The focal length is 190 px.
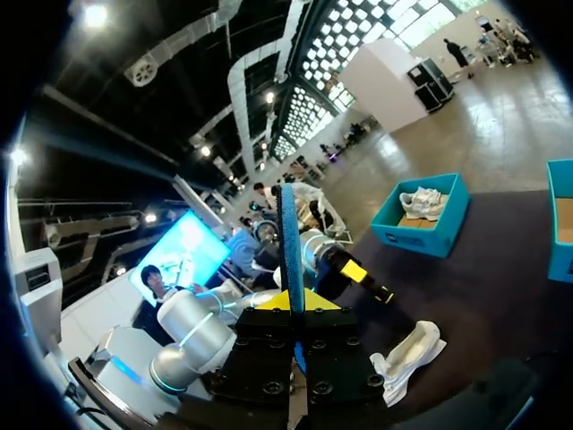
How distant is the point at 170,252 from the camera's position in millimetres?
1535

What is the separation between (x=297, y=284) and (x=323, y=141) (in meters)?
7.92

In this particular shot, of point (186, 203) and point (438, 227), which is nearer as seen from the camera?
point (438, 227)

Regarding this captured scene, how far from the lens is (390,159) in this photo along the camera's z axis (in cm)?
391.4

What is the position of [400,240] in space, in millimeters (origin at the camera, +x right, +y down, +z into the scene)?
(409, 82, 681)

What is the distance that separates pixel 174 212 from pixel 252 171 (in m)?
3.54

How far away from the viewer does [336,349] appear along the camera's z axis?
6.5 cm

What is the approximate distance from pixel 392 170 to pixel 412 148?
786 mm

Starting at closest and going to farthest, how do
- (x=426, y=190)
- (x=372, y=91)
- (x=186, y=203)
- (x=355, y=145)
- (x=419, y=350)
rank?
(x=419, y=350)
(x=426, y=190)
(x=372, y=91)
(x=186, y=203)
(x=355, y=145)

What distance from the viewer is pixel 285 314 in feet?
0.28

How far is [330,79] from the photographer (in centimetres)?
554.8

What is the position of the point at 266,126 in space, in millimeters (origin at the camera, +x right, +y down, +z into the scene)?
(-1437, -4092, 7465)

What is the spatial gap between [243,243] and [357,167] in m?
4.11

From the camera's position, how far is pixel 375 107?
4.94 meters

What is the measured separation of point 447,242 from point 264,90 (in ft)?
24.66

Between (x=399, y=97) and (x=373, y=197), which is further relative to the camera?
(x=399, y=97)

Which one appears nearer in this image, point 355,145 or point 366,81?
point 366,81

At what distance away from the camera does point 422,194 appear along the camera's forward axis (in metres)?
0.68

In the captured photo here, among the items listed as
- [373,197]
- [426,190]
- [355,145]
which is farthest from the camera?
[355,145]

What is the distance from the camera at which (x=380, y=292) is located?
12.30 inches

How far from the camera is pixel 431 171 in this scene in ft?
7.52

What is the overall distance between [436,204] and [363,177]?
13.425 feet

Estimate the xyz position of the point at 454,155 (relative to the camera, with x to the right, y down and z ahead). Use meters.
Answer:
(2.338, -0.977, 1.999)
